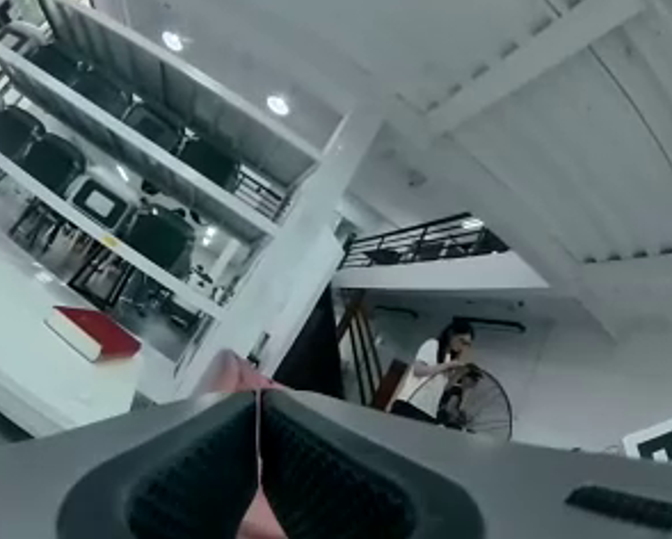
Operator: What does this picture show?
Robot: A tilted view from a gripper camera shows a bright indoor space with dark chairs, a red book-like object on a white surface, and a person beside a spoked wheel.
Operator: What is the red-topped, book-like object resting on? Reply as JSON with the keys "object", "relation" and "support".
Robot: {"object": "red book-like object", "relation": "on", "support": "white surface"}
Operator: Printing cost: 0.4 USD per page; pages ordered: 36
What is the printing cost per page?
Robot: The printing cost is 0.4 USD per page.
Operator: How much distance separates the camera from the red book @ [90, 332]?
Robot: 0.74 metres
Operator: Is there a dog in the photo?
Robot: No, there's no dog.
